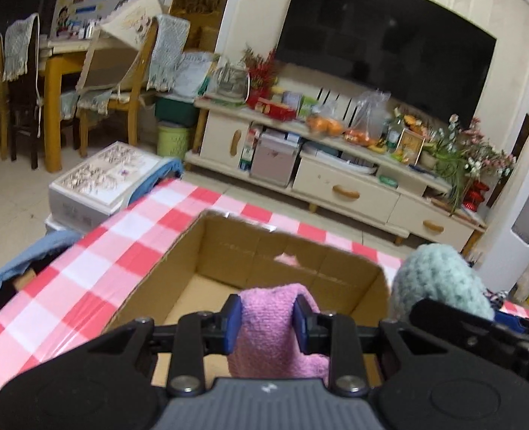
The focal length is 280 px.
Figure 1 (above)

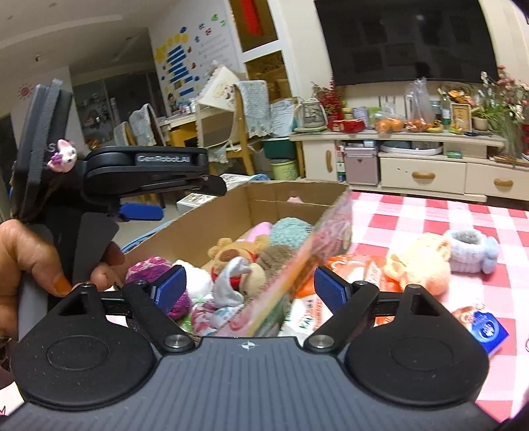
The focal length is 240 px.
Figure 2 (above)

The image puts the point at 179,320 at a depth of 270 mm.
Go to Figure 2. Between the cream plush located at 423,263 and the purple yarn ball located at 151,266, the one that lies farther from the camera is the purple yarn ball.
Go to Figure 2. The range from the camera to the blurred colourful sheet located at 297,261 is 217 mm.
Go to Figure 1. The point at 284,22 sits 1282 mm from the camera.
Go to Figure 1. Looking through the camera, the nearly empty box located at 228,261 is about 324 mm away.
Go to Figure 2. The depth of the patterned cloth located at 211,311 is 206 mm.
